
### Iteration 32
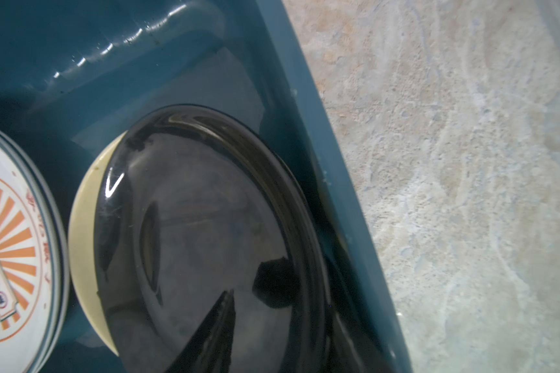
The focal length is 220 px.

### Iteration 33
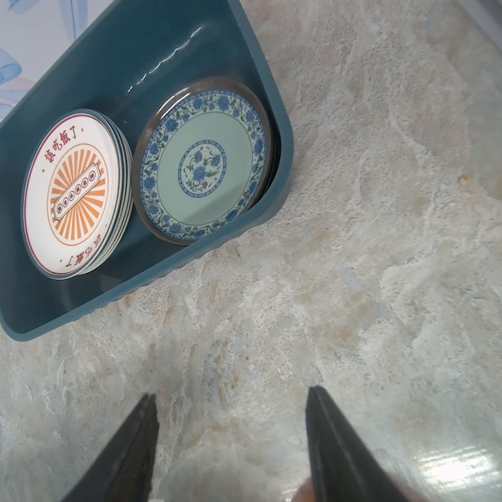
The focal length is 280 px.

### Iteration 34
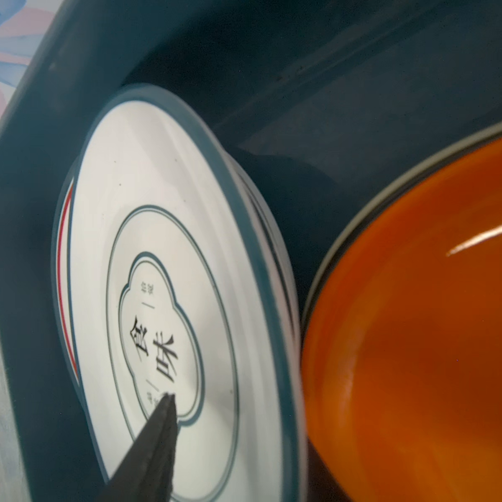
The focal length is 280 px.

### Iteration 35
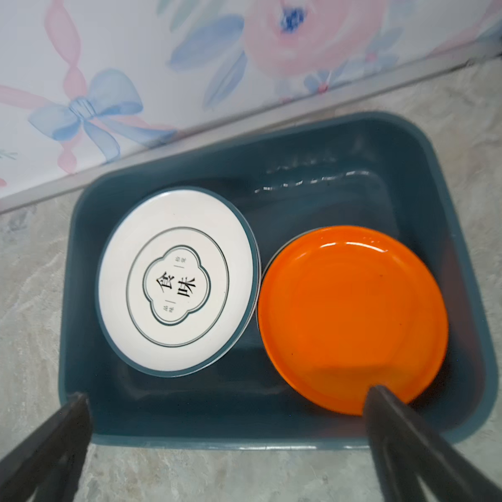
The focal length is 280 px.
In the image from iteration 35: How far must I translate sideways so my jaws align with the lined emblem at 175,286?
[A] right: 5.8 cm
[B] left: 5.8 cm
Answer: [B] left: 5.8 cm
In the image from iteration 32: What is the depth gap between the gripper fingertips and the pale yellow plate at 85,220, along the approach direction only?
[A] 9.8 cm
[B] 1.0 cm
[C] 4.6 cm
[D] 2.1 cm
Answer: [C] 4.6 cm
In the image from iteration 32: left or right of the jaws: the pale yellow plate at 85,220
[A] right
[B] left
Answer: [B] left
